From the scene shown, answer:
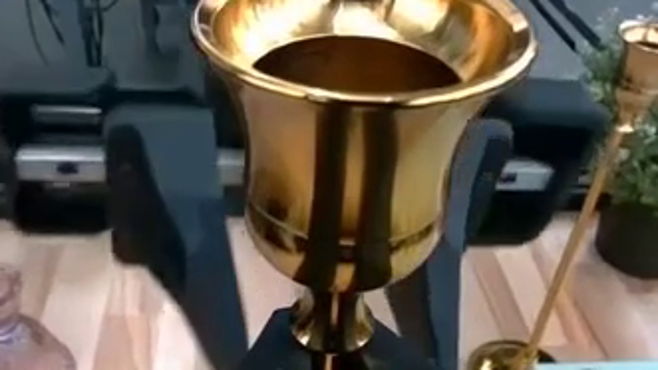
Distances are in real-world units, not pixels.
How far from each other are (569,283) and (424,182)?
0.475m

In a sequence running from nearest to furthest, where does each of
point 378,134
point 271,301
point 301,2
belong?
1. point 378,134
2. point 301,2
3. point 271,301

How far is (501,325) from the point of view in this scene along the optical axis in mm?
474

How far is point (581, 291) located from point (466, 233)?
36.8cm

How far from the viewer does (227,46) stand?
0.085 m

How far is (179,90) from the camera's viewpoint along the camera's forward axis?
18.1cm

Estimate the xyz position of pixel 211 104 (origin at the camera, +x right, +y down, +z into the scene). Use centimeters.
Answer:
(-3.3, -2.2, 18.1)

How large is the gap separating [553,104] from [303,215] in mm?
144

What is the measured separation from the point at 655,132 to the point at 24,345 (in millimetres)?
408

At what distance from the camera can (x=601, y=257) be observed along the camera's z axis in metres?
0.541

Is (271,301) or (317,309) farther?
(271,301)

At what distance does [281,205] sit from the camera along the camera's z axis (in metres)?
0.081

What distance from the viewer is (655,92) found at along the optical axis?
29.7 centimetres

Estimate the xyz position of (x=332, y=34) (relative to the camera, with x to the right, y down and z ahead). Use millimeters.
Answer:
(0, -21, 96)

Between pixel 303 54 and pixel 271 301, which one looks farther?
pixel 271 301

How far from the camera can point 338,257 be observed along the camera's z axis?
0.082m

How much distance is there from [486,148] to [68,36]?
5.308 feet

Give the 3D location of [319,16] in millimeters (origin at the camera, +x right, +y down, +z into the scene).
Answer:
(-2, -24, 95)

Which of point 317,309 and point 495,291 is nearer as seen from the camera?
point 317,309

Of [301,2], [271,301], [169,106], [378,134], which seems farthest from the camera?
[271,301]

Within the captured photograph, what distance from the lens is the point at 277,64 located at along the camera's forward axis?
3.66 inches

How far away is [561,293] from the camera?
19.79 inches
